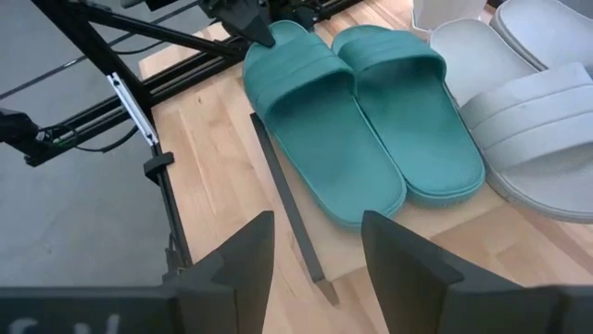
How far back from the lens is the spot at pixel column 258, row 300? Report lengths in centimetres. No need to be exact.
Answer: 8 centimetres
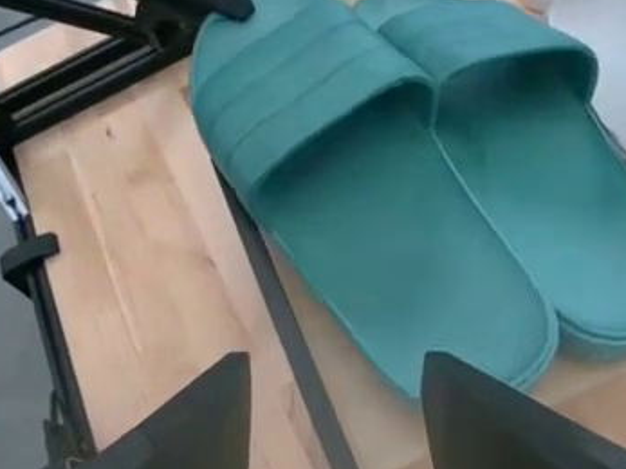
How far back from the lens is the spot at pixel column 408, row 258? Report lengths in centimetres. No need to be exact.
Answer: 30 centimetres
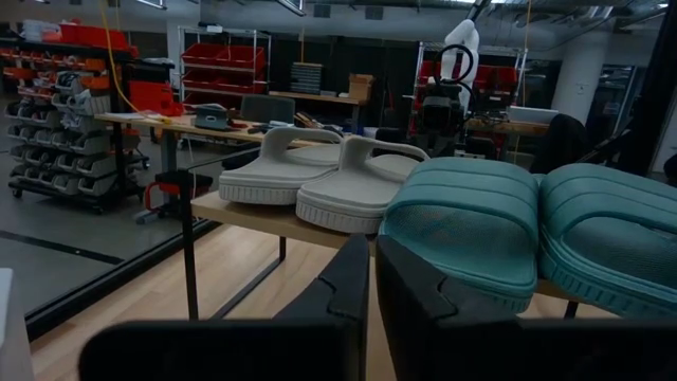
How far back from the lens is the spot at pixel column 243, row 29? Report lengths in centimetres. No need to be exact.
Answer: 468 centimetres
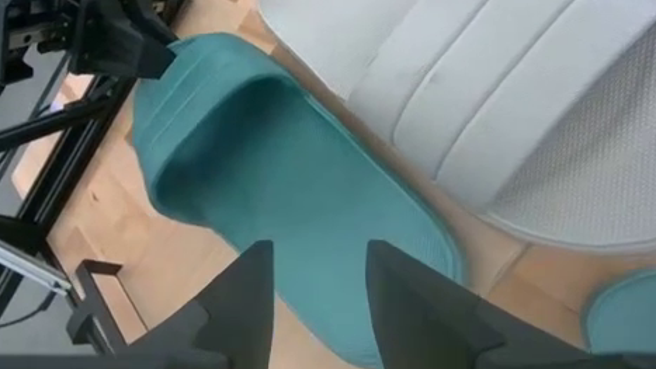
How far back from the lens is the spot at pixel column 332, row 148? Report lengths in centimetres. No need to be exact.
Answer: 23 centimetres
